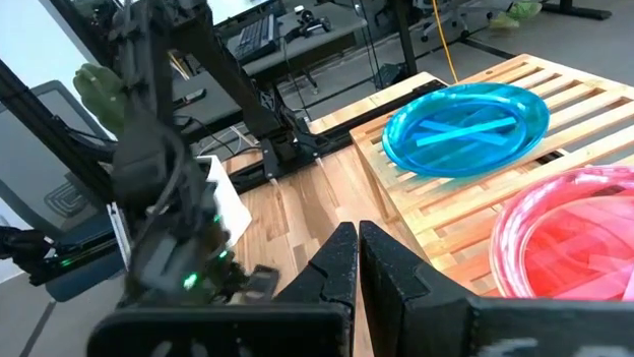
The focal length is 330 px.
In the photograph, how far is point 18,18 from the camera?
2664 millimetres

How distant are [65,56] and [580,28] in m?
4.237

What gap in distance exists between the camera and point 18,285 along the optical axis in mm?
2543

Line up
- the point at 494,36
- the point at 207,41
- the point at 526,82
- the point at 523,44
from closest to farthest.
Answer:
the point at 526,82, the point at 207,41, the point at 523,44, the point at 494,36

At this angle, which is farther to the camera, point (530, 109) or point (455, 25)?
point (455, 25)

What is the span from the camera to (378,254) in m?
0.078

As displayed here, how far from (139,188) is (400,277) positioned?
0.323 metres

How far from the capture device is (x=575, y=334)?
0.112ft

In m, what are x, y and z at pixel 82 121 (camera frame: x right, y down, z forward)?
(-1.060, -0.258, 1.504)

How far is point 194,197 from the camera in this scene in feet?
1.117

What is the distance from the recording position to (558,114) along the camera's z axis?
0.313 m

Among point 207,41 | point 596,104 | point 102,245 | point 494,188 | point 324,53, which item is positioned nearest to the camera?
point 494,188

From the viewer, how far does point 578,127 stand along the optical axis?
289 millimetres

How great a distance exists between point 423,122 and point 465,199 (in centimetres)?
13.0

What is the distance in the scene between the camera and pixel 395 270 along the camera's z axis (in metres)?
0.070

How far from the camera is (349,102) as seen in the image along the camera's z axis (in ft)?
9.454

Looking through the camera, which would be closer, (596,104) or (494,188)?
(494,188)

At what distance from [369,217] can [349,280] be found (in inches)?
19.23

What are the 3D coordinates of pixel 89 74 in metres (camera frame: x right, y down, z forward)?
(-0.316, -0.144, 0.463)

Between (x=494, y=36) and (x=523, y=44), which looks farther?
(x=494, y=36)

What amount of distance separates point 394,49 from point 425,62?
548mm

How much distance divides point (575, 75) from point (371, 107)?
1.676 feet

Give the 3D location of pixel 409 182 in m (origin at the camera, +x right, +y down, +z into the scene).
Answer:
(0.091, 0.004, 0.320)
